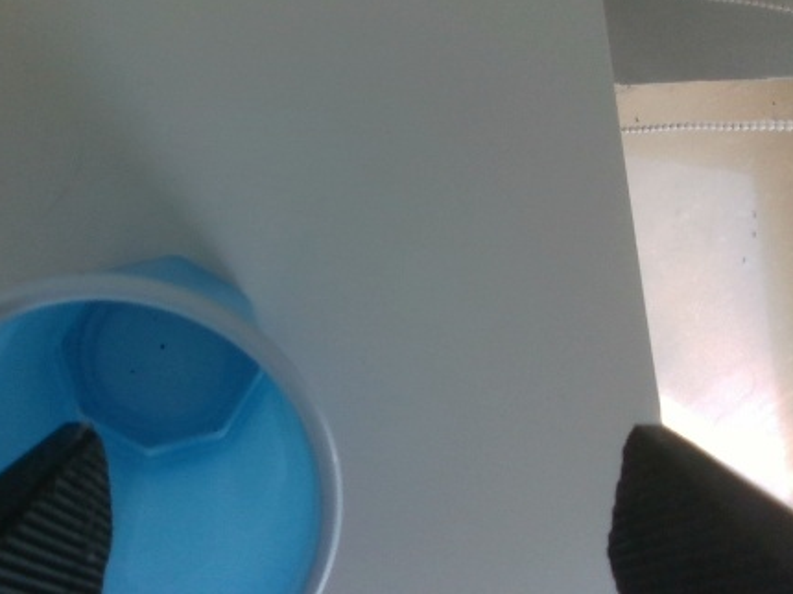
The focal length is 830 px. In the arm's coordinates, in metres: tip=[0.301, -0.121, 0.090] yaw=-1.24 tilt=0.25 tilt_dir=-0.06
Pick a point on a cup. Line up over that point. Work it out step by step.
Cup: pixel (174, 482)
Going straight down, the gripper lands at: (309, 356)
Error right in the image ≈ -0.032 m
Error up in the image ≈ -0.025 m
Image right, in the arm's axes = (cos(yaw), sin(yaw)) = (cos(-1.24), sin(-1.24)) = (0.325, -0.946)
Image up, in the arm's axes = (-sin(yaw), cos(yaw)) = (0.946, 0.325)
Move = error right × image right + error up × image up = -0.032 × (0.325, -0.946) + (-0.025) × (0.946, 0.325) = (-0.034, 0.022) m
Target = tip + move = (0.301, -0.121) + (-0.034, 0.022) = (0.267, -0.099) m
Distance to move = √((-0.034)² + 0.022²) = 0.040 m
Lined up to begin with (within 0.02 m)? 0.040 ≥ 0.02, so no
